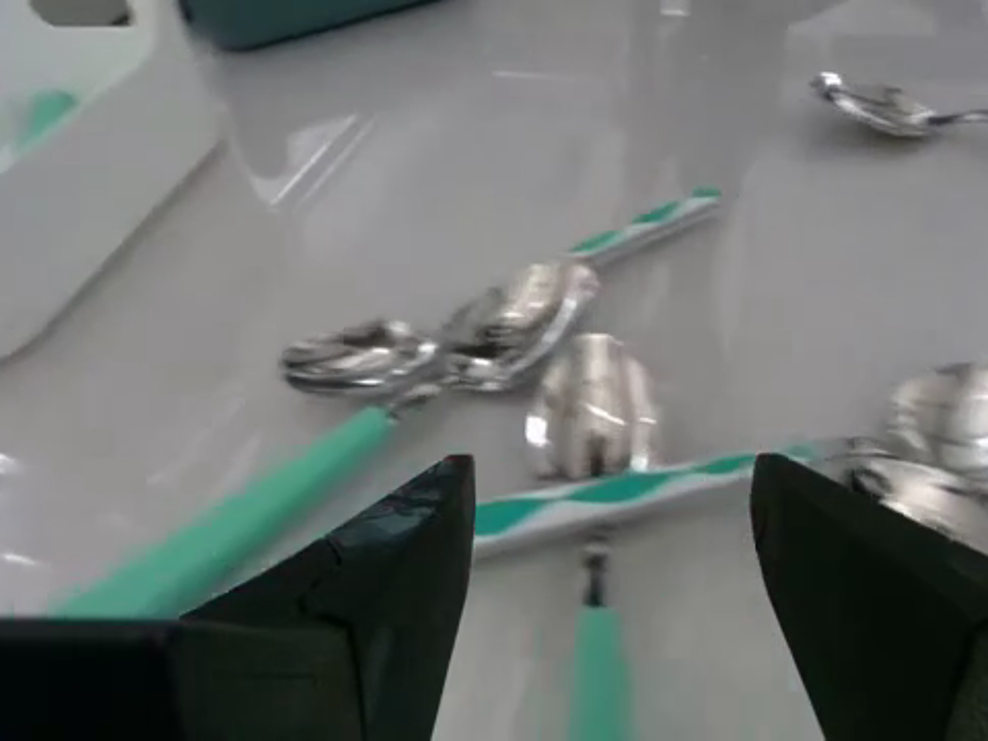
**Question:** Which lateral direction increases the gripper's distance from the silver spoon seen at (877, 103)?
**Answer:** Left.

**Question:** If you start at the mint-green handle seen at (163, 579) and move toward the silver spoon seen at (877, 103) in the picture, do you go down or up?
**Answer:** Up.

**Question:** In which horizontal direction in the image must the mint-green handle seen at (163, 579) be moved to line up with the gripper?
**Answer:** Right.

